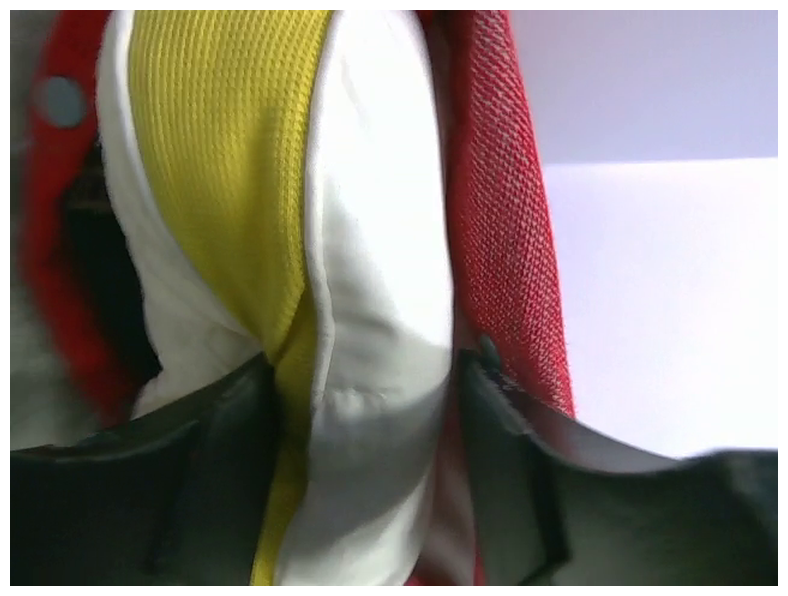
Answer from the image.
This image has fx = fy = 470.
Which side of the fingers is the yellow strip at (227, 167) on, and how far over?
30 mm left
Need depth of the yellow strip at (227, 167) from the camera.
about 101 mm
